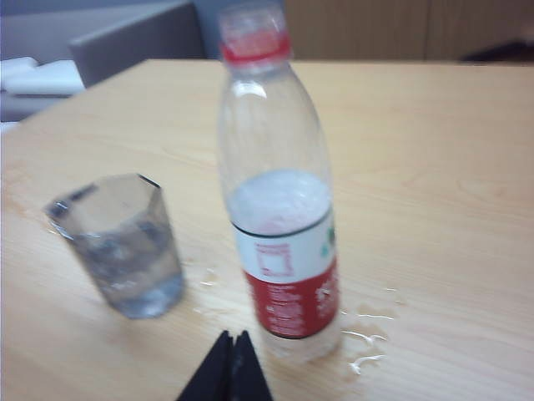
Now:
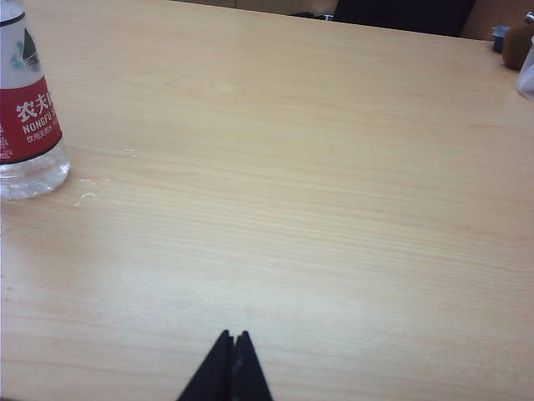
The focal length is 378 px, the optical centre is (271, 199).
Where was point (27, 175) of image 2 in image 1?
[311, 344]
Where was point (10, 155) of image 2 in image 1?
[303, 332]
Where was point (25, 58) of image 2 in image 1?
[330, 242]
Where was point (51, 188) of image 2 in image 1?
[327, 350]
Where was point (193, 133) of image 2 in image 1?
[460, 265]
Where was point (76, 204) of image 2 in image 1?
[356, 377]
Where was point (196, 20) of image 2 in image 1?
[413, 90]
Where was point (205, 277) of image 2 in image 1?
out of view
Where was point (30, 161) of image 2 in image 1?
[317, 333]
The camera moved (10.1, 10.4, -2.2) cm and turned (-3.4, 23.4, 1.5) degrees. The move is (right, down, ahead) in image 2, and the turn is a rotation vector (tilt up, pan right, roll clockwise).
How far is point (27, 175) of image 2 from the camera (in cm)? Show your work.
Same point in image 1: (311, 344)
Lens distortion: small
Corrected for the turn = (311, 344) rotated by (3.4, -23.4, -1.5) degrees = (157, 325)
Parallax in y = 325 - 175 = 150 px
Pixels from centre = 325 - 199 = 126 px
Depth = (focal length × move down - pixels from centre × move ahead) / parallax = (378 × 10.4 - 126 × (-2.2)) / 150 = (3931.2 - (-277.2)) / 150 = 4208.4 / 150 = 28.1 cm
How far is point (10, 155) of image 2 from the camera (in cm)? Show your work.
Same point in image 1: (303, 332)
Lens distortion: small
Corrected for the turn = (303, 332) rotated by (3.4, -23.4, -1.5) degrees = (148, 314)
Parallax in y = 314 - 155 = 159 px
Pixels from centre = 314 - 199 = 115 px
Depth = (focal length × move down - pixels from centre × move ahead) / parallax = (378 × 10.4 - 115 × (-2.2)) / 159 = (3931.2 - (-253)) / 159 = 4184.2 / 159 = 26.3 cm
